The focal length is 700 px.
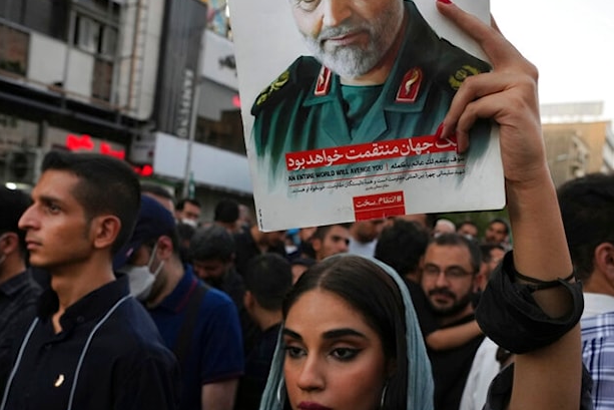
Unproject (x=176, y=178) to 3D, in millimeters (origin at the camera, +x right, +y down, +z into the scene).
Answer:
(-4162, -814, 22440)

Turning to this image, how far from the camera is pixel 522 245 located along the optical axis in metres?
1.14

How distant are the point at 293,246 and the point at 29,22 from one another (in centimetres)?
1180

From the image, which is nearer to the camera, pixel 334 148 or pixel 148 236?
pixel 334 148

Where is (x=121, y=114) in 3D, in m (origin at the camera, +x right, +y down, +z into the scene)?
(-5.48, -2.64, 20.90)

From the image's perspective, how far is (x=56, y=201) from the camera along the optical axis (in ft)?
7.91

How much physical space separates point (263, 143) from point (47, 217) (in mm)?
1485

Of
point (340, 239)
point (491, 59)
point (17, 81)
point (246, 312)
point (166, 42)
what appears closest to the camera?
point (491, 59)

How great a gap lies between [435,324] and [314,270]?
2128 mm

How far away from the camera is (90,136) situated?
2031cm

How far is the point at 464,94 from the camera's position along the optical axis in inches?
42.9

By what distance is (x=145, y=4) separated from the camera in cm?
2071

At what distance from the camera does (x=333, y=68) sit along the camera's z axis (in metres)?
1.14

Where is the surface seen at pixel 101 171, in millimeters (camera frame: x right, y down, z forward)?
(-741, -117, 2535)

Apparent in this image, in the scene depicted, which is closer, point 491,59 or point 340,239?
point 491,59

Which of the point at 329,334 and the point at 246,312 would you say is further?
the point at 246,312

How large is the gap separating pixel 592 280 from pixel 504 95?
1408mm

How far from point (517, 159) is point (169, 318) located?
92.2 inches

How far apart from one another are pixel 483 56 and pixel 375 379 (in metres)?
0.78

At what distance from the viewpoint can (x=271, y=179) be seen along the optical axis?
1165mm

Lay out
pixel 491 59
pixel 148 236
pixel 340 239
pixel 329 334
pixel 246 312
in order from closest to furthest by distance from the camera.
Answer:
pixel 491 59
pixel 329 334
pixel 148 236
pixel 246 312
pixel 340 239

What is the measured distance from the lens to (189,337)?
3085 millimetres

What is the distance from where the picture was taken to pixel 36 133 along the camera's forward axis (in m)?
18.4
